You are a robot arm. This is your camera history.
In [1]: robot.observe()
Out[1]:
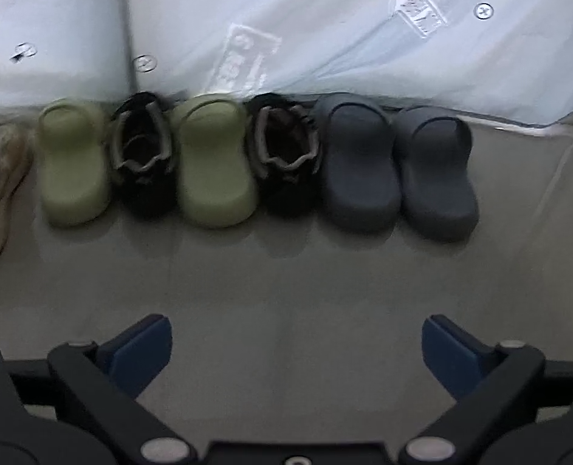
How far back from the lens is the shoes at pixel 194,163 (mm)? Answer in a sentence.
I'd estimate 535 mm.

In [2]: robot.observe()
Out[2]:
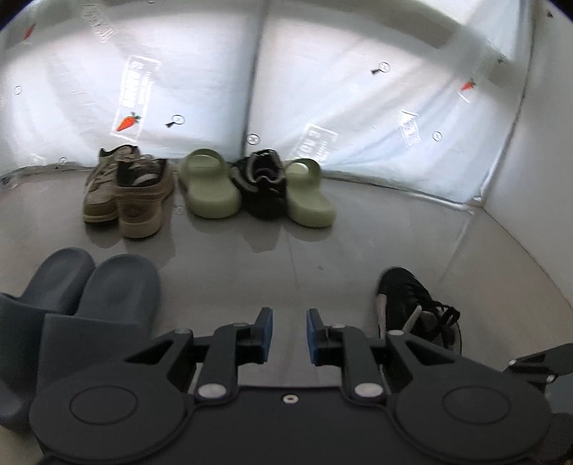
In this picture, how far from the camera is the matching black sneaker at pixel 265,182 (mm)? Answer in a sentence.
The camera is 447 mm from the matching black sneaker at pixel 265,182.

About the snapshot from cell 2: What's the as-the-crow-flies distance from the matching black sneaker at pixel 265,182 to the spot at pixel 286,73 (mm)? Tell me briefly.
303 mm or so.

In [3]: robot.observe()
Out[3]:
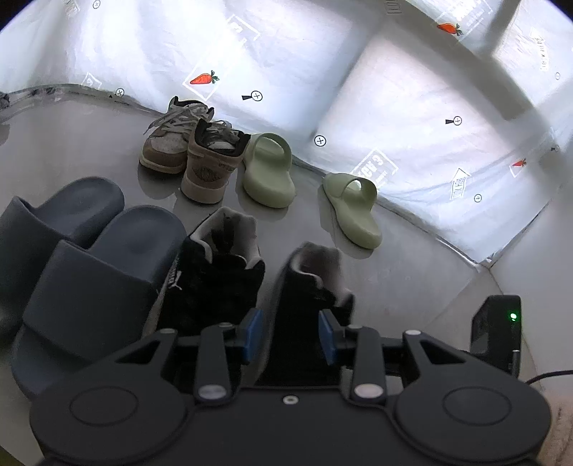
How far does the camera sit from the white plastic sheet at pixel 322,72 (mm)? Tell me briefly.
Estimated at 506 mm.

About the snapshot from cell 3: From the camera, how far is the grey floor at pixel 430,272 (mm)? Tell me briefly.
Depth: 600 mm.

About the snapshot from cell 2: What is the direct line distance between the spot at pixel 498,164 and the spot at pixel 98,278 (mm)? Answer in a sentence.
I get 1174 mm.

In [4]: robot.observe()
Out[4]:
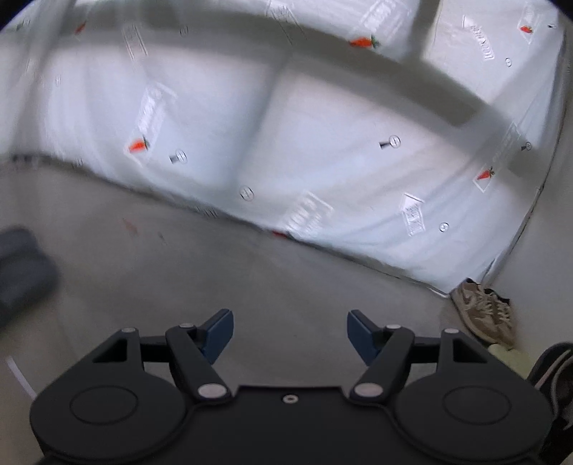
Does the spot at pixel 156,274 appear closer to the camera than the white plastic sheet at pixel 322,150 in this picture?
Yes.

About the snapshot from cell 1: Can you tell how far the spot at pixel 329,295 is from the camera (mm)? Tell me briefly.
Maybe 453 mm.

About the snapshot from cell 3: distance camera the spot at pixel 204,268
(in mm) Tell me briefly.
About 206 mm from the camera.

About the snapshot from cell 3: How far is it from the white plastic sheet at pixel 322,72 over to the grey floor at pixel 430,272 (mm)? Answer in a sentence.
The distance is about 545 mm.

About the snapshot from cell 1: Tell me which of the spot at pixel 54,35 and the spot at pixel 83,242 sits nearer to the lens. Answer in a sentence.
The spot at pixel 83,242 is closer to the camera.

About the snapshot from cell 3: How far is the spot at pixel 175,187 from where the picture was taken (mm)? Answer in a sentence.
It's 399 mm away.

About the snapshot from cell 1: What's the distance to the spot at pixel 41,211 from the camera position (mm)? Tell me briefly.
Approximately 511 mm.

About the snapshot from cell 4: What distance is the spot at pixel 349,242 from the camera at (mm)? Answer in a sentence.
I'd estimate 682 mm.

